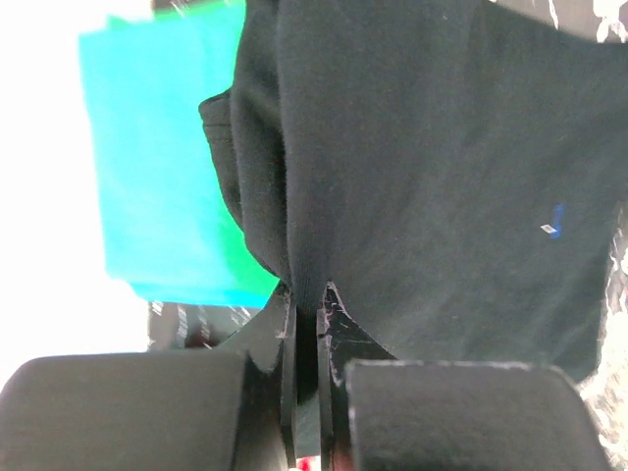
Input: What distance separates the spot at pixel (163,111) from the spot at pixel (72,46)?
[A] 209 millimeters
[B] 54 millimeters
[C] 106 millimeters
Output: C
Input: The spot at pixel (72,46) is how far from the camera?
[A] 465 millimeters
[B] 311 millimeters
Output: B
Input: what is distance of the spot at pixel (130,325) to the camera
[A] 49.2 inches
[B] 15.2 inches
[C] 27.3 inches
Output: B
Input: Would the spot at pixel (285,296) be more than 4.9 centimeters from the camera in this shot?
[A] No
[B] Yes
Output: B
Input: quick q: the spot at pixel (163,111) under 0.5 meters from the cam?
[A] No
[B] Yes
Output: B
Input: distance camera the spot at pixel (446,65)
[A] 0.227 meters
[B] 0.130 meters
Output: A
